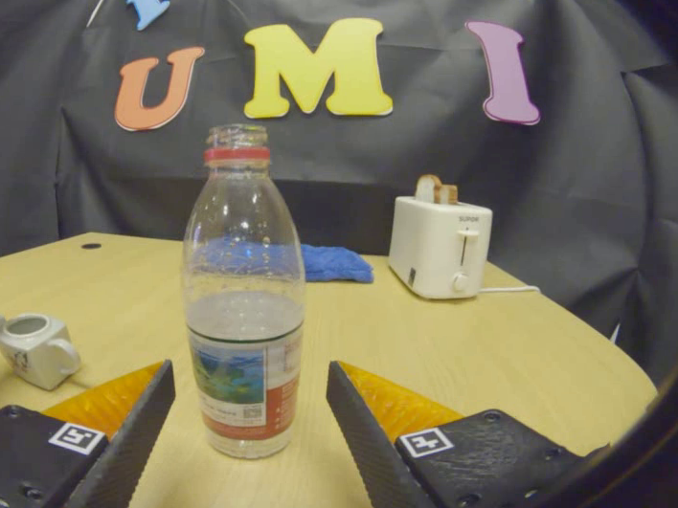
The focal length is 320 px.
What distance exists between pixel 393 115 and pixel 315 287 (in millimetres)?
440

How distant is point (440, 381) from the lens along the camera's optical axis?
0.865ft

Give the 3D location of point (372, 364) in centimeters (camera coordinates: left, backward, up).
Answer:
(-4.0, -29.2, -12.5)

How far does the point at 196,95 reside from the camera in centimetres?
66.8

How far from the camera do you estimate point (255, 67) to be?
62.6 cm

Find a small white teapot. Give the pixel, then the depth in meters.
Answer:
(34,348), 0.137 meters

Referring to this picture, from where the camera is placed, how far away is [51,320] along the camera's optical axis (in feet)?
0.576

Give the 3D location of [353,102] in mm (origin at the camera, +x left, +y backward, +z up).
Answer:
(-52, -607, 373)

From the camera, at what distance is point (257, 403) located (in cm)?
13.1

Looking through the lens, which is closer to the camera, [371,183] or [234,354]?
[234,354]

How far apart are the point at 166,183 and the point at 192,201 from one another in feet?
0.348

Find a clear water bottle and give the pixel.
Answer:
[243,302]

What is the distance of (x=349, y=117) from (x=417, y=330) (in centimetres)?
51.1

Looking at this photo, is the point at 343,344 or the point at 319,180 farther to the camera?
the point at 319,180

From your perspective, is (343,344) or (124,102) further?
(124,102)

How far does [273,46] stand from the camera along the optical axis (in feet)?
1.971

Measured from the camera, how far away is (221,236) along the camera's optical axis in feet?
0.379

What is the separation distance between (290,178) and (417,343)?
488 millimetres

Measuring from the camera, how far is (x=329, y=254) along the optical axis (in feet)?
2.034
